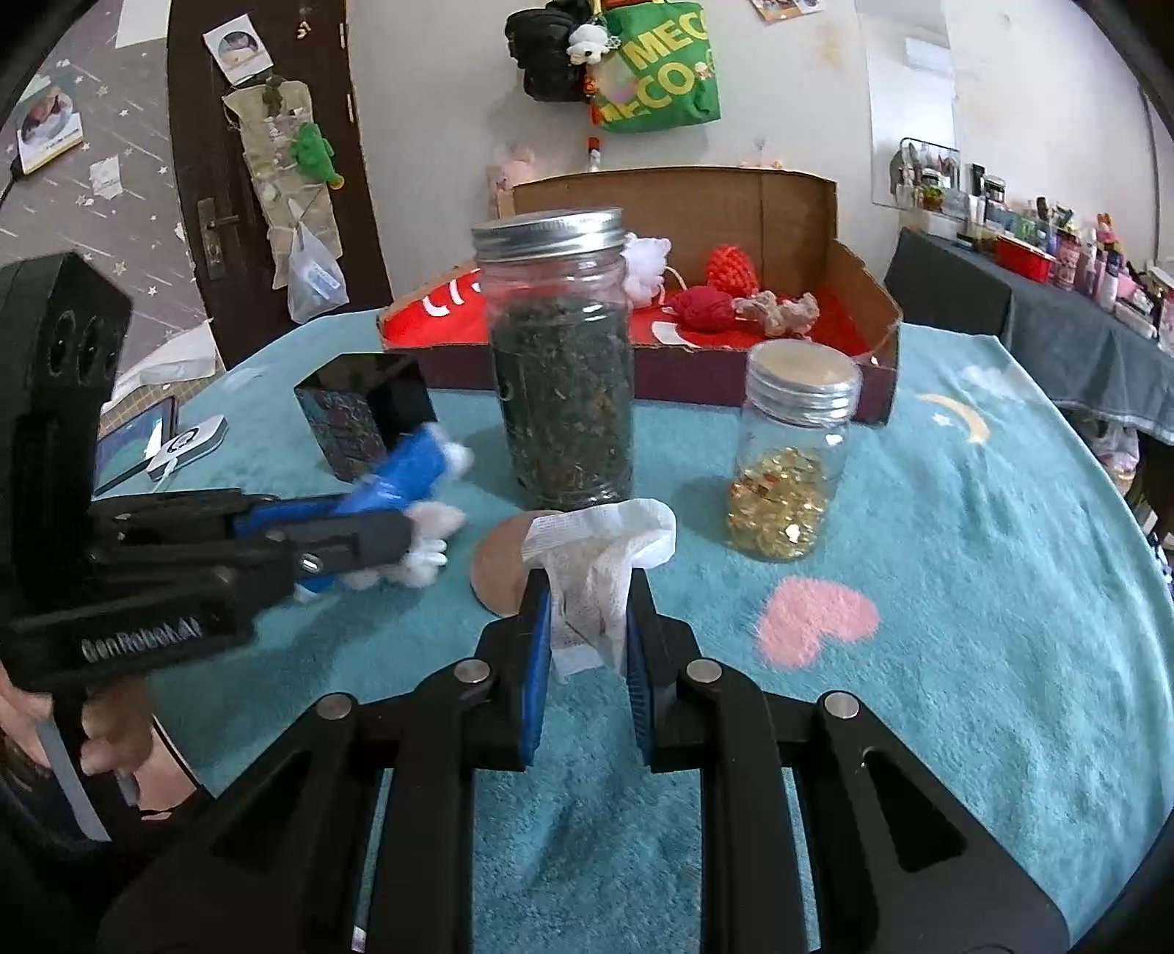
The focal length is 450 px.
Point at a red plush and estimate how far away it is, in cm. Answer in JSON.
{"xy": [727, 269], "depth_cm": 37.5}
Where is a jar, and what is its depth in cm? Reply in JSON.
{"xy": [552, 269], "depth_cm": 13.8}
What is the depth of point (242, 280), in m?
1.009
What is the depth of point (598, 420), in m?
0.175
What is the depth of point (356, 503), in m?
0.139
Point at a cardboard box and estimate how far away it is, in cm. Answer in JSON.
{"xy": [780, 216], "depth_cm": 38.0}
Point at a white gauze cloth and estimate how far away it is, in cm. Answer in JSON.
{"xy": [588, 555], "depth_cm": 11.6}
